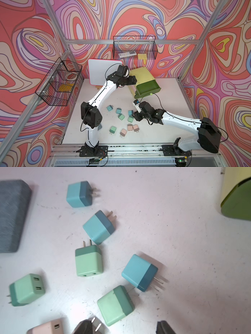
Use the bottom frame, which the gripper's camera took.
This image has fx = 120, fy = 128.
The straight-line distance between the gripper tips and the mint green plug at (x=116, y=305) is 3 inches.
